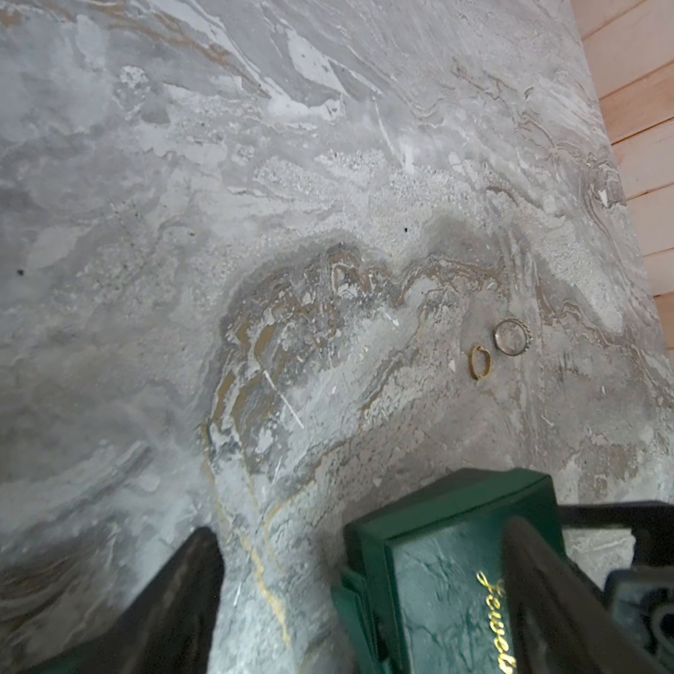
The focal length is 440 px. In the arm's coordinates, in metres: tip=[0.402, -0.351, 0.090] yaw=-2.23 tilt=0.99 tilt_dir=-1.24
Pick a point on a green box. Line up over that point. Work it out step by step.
Green box: at (438, 568)
Where the gripper would land: (226, 506)
Gap right in the picture ≈ 0.064 m
Gap up in the picture ≈ -0.021 m
Picture right, in the arm's axes = (cos(yaw), sin(yaw)) = (cos(-2.23), sin(-2.23)) = (-0.612, -0.790)
Picture up, in the arm's axes = (-sin(yaw), cos(yaw)) = (0.790, -0.612)
Move = gap right × picture right + gap up × picture up = 0.064 × (-0.612, -0.790) + (-0.021) × (0.790, -0.612) = (-0.056, -0.038) m
Target = tip + move = (0.402, -0.351) + (-0.056, -0.038) = (0.346, -0.389) m
Length of the move = √((-0.056)² + (-0.038)²) = 0.068 m
Lined up to begin with (within 0.02 m)? 0.068 ≥ 0.02, so no
